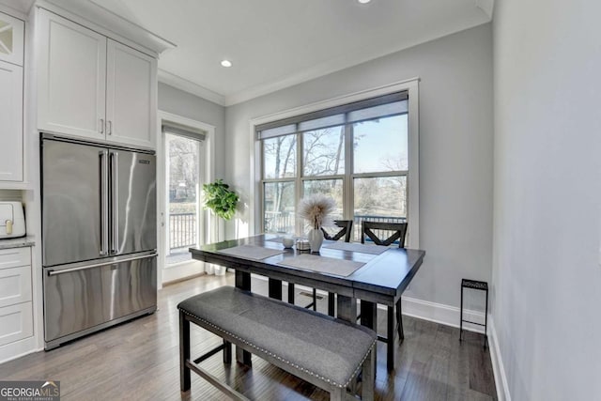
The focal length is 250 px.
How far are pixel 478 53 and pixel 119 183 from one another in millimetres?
3861

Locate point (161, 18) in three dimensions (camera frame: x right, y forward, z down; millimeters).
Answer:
(-1400, 2574, -1841)

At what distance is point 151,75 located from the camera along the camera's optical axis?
2.98 meters

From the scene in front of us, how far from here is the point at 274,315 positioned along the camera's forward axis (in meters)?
1.57

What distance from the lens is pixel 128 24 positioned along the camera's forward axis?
2619mm

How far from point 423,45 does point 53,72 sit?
362 cm

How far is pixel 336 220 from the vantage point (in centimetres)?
318

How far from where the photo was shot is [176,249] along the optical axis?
13.6 ft

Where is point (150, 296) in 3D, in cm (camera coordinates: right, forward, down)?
(-173, 294, 111)

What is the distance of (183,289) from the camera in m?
3.72

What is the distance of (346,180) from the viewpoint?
3.42 metres

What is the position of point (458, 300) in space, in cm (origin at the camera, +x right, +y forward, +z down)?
(162, 261, 103)

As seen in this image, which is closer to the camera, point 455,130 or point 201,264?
point 455,130

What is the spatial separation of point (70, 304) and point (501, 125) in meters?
3.99

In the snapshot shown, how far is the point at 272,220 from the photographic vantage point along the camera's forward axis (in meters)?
4.24

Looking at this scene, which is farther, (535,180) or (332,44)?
(332,44)

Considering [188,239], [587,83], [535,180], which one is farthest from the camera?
[188,239]

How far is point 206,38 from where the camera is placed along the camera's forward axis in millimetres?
2900

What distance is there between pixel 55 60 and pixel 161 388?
2.89 meters

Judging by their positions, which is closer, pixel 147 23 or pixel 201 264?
pixel 147 23

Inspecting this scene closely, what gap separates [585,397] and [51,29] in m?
3.89

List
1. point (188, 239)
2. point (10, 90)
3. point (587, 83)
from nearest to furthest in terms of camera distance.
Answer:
point (587, 83), point (10, 90), point (188, 239)

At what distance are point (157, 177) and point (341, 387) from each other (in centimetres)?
324
